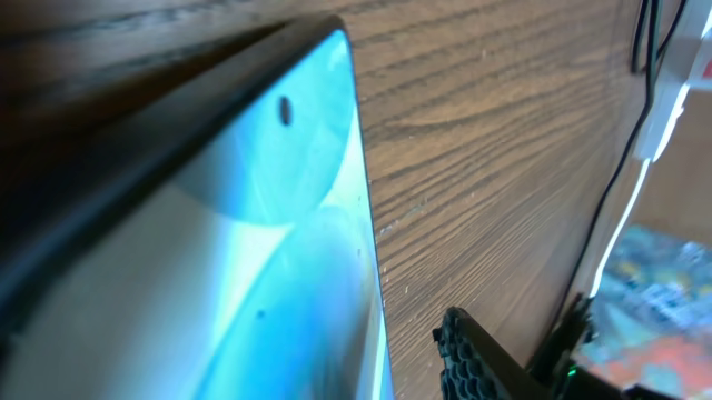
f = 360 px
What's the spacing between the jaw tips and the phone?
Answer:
Around 1.9 inches.
